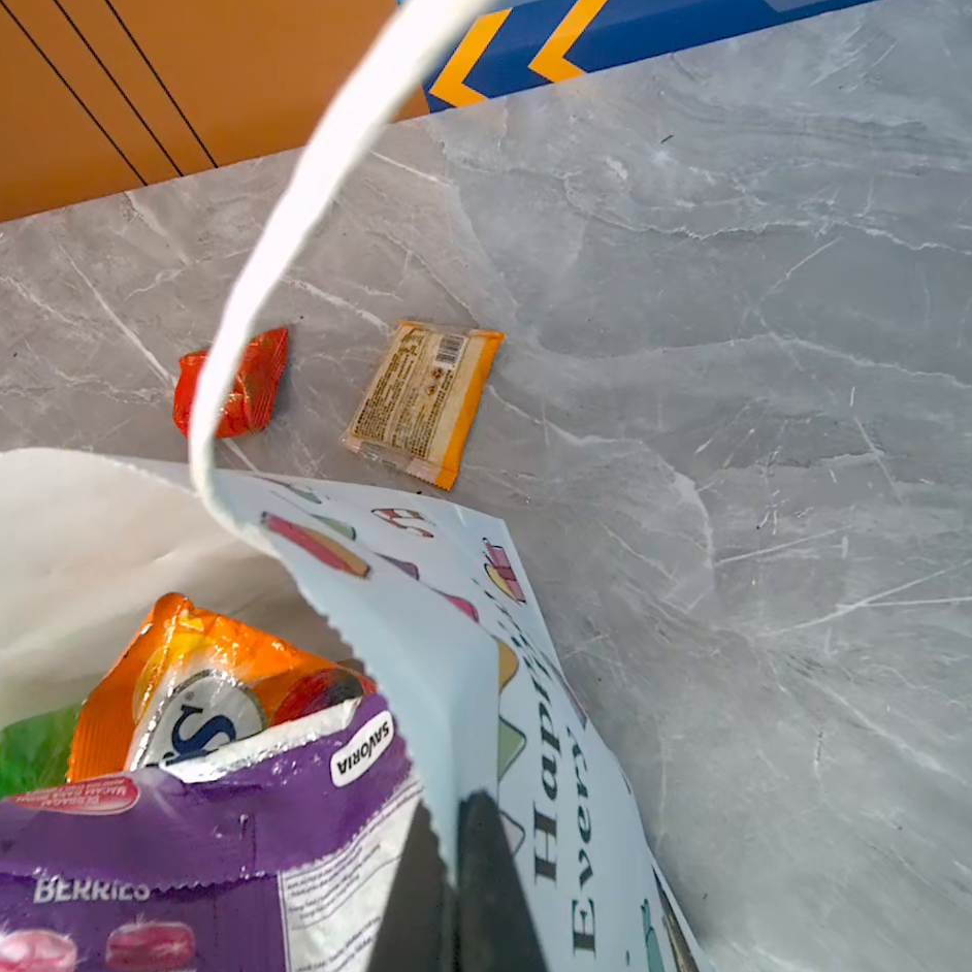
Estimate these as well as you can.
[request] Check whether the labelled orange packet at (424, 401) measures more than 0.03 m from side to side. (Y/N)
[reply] Y
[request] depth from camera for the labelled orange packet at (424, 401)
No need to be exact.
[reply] around 0.44 m
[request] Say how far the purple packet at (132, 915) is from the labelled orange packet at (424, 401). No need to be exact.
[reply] around 0.32 m
